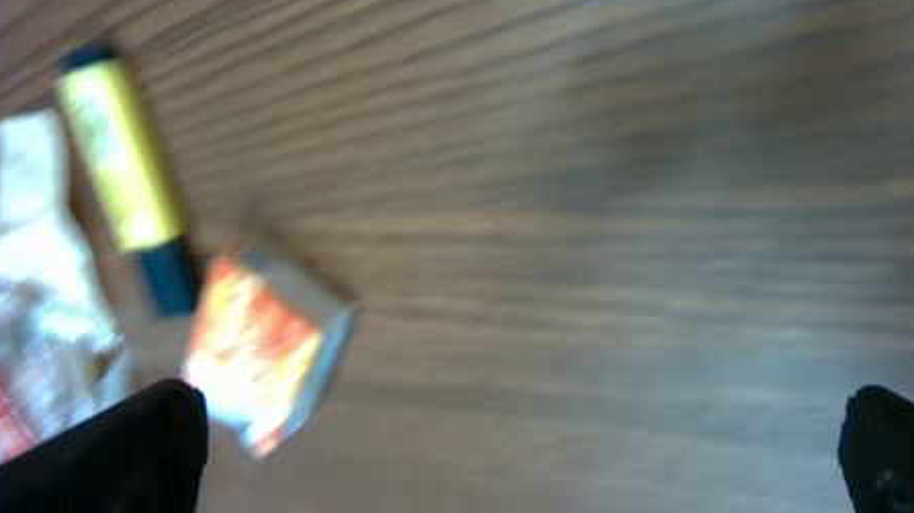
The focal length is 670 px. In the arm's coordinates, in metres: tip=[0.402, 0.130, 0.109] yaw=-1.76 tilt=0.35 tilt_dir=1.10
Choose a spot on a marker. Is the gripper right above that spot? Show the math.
Marker: at (105, 109)
Going straight down, the gripper lands at: (658, 171)
Offset right in the picture ≈ -0.215 m
Offset up in the picture ≈ 0.004 m
Picture right, in the arm's axes = (cos(yaw), sin(yaw)) = (cos(-1.76), sin(-1.76)) = (-0.188, -0.982)
Picture up, in the arm's axes = (-sin(yaw), cos(yaw)) = (0.982, -0.188)
Move = offset right × picture right + offset up × picture up = -0.215 × (-0.188, -0.982) + 0.004 × (0.982, -0.188) = (0.044, 0.210) m
New position = tip + move = (0.402, 0.130) + (0.044, 0.210) = (0.446, 0.340) m
Distance to move = √(0.044² + 0.210²) = 0.215 m
Lined up (within 0.02 m)? 0.215 ≥ 0.02, so no
